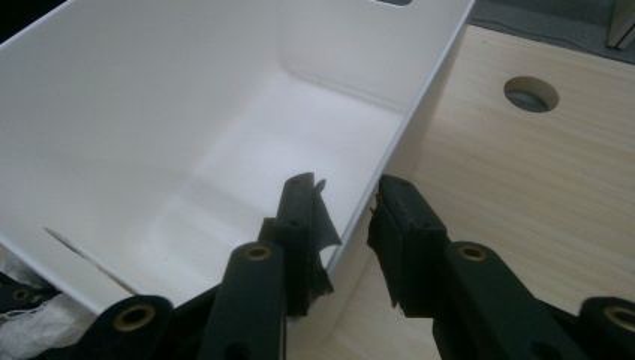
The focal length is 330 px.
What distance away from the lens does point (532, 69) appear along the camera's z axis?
328 millimetres

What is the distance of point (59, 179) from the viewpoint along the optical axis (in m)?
0.200

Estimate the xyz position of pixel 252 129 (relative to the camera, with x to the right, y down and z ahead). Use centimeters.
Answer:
(-6.0, -4.6, 30.1)

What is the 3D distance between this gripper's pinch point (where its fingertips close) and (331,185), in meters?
0.155

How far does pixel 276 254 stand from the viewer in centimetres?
6.8

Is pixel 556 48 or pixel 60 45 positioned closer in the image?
pixel 60 45

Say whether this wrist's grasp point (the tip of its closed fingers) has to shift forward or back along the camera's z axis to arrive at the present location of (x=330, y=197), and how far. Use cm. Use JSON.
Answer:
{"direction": "forward", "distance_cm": 14.9}

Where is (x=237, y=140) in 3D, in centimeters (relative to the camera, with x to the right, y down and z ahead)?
(-7.2, -3.6, 29.5)

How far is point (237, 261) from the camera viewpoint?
6.6 centimetres

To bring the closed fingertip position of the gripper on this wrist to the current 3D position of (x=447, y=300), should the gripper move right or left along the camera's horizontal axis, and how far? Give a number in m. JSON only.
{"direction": "right", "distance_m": 0.019}

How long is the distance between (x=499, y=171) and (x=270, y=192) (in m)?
0.190

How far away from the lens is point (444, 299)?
0.070 meters

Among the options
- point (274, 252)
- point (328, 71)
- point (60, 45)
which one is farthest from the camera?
point (328, 71)

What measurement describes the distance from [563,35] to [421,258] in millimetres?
1624

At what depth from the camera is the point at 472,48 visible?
34.9 centimetres

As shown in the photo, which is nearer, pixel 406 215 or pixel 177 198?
pixel 406 215

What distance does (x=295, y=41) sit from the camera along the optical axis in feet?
1.025

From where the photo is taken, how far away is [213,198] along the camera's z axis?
26.5 centimetres

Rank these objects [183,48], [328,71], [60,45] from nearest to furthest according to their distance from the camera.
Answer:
[60,45] < [183,48] < [328,71]

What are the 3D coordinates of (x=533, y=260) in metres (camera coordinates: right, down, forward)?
(0.154, 0.057, 0.229)

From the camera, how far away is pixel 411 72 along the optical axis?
10.90 inches

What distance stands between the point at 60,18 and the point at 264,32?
0.549ft

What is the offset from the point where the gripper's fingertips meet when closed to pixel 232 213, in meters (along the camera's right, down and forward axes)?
(-0.075, 0.020, 0.145)

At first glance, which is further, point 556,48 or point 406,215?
point 556,48

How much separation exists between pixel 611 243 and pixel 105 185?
1.189 ft

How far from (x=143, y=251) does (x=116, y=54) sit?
13.9 centimetres

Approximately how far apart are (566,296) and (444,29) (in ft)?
0.674
